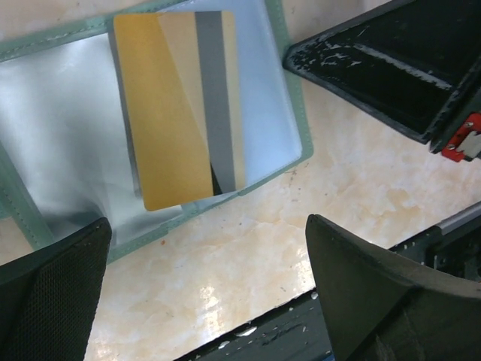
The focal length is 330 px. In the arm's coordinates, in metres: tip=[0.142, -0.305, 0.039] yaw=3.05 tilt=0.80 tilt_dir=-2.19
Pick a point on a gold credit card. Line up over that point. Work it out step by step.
Gold credit card: pixel (176, 47)
Going straight down, the gripper lands at: (185, 207)
Error right in the picture ~ -0.009 m
Error up in the picture ~ 0.077 m
Picture right, in the arm's axes = (cos(yaw), sin(yaw)) = (cos(3.05), sin(3.05)) = (-0.996, 0.091)
Picture up, in the arm's axes = (-sin(yaw), cos(yaw)) = (-0.091, -0.996)
Move = error right * picture right + error up * picture up = -0.009 * (-0.996, 0.091) + 0.077 * (-0.091, -0.996) = (0.002, -0.078) m
Goal = tip + move = (0.142, -0.305) + (0.002, -0.078) = (0.144, -0.383) m
Length of the move = sqrt(0.002**2 + (-0.078)**2) = 0.078 m
Lined up already (within 0.02 m)? 0.078 >= 0.02, so no
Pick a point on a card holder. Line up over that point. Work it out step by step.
Card holder: pixel (28, 90)
Going straight down, the gripper lands at: (185, 207)
Error right in the picture ~ -0.069 m
Error up in the picture ~ 0.058 m
Picture right, in the arm's axes = (cos(yaw), sin(yaw)) = (cos(3.05), sin(3.05)) = (-0.996, 0.091)
Picture up, in the arm's axes = (-sin(yaw), cos(yaw)) = (-0.091, -0.996)
Move = error right * picture right + error up * picture up = -0.069 * (-0.996, 0.091) + 0.058 * (-0.091, -0.996) = (0.063, -0.064) m
Goal = tip + move = (0.142, -0.305) + (0.063, -0.064) = (0.205, -0.369) m
Length of the move = sqrt(0.063**2 + (-0.064)**2) = 0.090 m
Lined up already (within 0.02 m)? 0.090 >= 0.02, so no
